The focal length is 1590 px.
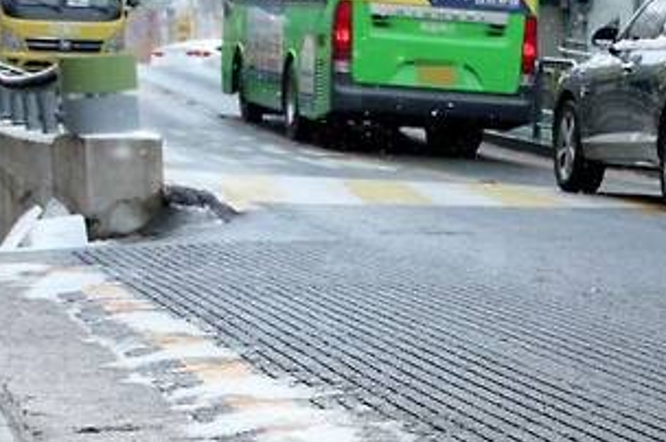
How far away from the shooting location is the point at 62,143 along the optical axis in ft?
41.6

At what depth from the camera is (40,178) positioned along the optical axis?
48.5 feet

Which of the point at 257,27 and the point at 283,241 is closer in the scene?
the point at 283,241

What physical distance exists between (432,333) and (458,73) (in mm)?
14062

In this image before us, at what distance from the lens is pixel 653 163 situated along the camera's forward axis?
12.9m

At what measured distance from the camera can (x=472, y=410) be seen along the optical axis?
15.6 feet

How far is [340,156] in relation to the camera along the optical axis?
65.1 feet

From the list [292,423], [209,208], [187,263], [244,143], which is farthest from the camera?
[244,143]

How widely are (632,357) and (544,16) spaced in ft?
117

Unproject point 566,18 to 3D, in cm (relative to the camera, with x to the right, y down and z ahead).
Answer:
(576, -501, 3903)

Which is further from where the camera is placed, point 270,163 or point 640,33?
point 270,163

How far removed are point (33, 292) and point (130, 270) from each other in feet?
2.48

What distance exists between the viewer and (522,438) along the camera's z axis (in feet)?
14.3

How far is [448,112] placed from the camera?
20014 mm

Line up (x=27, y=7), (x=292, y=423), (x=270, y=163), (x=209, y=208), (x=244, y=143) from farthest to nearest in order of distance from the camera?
(x=27, y=7) > (x=244, y=143) > (x=270, y=163) > (x=209, y=208) > (x=292, y=423)

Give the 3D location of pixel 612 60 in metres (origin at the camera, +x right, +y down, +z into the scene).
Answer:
(2.44, -1.41, 13.82)

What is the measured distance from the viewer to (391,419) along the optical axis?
4654mm

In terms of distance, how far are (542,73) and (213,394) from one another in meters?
19.8

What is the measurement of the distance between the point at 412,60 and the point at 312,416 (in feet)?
50.3

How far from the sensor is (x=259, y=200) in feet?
41.0

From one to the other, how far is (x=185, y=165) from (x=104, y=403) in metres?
12.5

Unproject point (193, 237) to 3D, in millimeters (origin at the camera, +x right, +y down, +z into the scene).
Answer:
(-890, 105, 10264)

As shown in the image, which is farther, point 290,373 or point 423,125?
point 423,125
